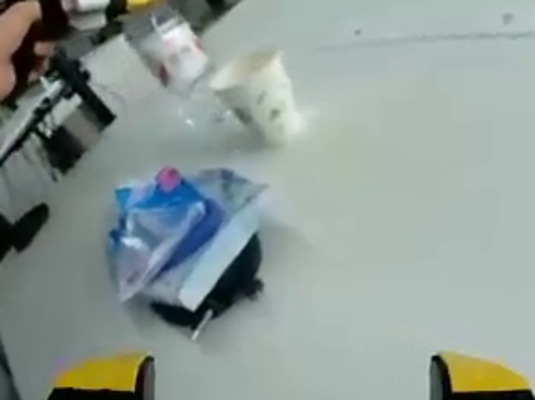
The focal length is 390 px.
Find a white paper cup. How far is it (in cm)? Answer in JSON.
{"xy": [251, 83], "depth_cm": 33.4}
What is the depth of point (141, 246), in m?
0.281
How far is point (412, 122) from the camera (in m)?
0.314
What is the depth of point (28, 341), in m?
0.376
